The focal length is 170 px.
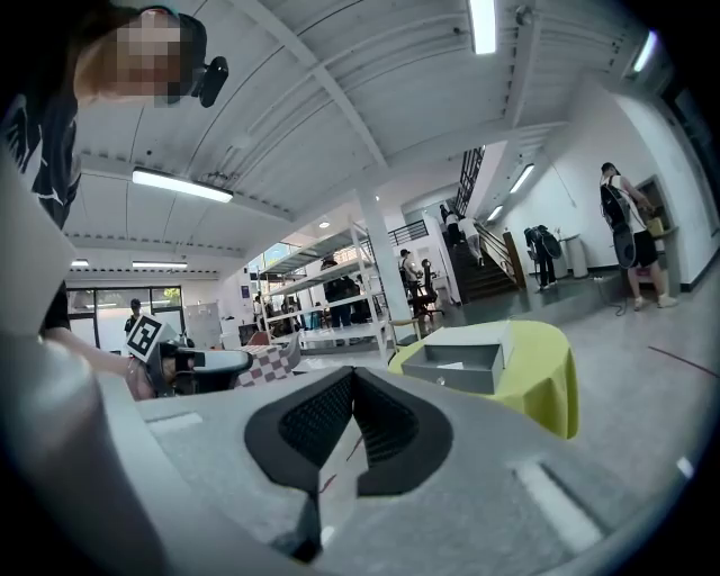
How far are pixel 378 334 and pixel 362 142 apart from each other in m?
2.357

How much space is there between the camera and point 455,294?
360.4 cm

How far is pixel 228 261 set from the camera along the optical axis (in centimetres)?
399.4

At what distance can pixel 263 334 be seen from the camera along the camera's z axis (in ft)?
8.560

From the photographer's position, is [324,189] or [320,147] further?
[324,189]

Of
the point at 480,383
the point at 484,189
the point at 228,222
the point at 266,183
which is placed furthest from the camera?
the point at 484,189

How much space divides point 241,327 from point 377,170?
566.2 cm

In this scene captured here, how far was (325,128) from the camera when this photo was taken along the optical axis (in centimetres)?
148.7

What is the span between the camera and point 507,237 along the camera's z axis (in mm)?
2854

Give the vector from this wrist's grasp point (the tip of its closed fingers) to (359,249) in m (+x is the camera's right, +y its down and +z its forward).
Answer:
(0.031, -0.443, 1.774)

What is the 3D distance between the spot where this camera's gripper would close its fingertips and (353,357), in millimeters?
2463

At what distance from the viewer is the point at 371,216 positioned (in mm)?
2308

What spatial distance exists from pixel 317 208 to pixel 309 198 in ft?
0.832

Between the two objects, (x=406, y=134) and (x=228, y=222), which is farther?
(x=228, y=222)

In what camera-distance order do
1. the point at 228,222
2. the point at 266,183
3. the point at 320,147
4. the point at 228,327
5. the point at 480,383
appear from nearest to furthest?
1. the point at 480,383
2. the point at 320,147
3. the point at 266,183
4. the point at 228,222
5. the point at 228,327

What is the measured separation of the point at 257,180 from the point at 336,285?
197.0 cm

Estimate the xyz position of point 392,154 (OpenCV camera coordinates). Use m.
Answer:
(0.508, -1.888, 2.104)

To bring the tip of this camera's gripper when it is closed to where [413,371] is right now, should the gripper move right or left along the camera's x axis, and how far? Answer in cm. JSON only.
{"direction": "right", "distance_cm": 15.4}

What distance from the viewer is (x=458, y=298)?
346.0 cm

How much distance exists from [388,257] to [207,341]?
5.153 metres

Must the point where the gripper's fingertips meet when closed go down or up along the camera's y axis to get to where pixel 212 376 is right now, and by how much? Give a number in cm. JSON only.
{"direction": "down", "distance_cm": 7.9}

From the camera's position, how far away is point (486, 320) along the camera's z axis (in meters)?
1.906

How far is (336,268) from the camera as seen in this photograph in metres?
2.025

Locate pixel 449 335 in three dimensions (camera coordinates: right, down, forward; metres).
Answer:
(0.297, 0.167, 0.495)

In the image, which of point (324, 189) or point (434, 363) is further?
point (324, 189)

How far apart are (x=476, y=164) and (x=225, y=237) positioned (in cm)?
599.6

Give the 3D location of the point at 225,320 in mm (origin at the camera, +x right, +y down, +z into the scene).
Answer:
(-3965, 1093, 4314)
